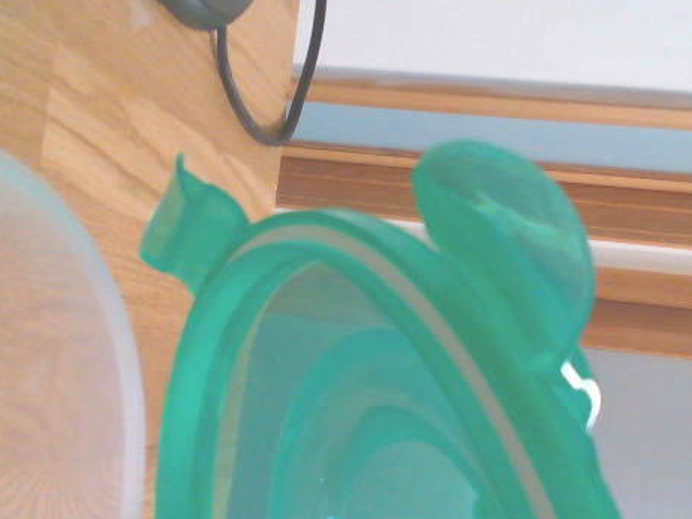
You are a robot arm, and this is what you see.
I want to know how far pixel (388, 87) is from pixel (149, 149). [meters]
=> About 0.874 m.
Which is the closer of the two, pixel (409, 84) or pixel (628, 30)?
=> The closer one is pixel (628, 30).
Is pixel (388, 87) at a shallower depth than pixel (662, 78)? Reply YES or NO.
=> NO
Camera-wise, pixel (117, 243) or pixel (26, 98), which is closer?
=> That's pixel (26, 98).
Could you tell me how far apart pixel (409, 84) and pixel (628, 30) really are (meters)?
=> 0.334 m
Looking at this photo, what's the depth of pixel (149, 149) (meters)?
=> 0.417 m, roughly.
